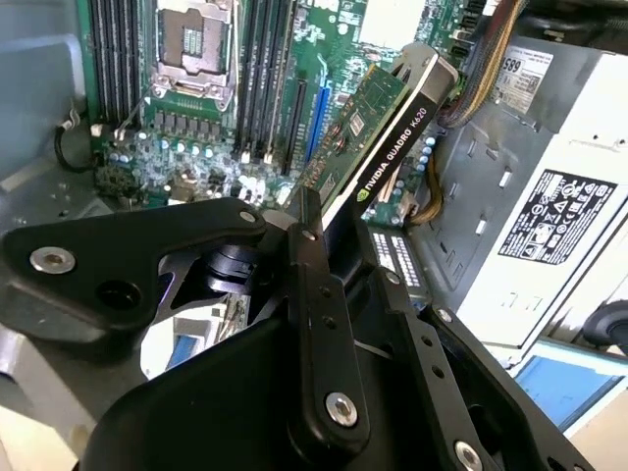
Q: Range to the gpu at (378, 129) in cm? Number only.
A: 13.5
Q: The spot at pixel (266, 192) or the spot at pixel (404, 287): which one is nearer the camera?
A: spot at pixel (404, 287)
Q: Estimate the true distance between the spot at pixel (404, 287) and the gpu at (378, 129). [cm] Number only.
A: 5.5
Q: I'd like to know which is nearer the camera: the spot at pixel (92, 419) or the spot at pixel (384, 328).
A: spot at pixel (92, 419)
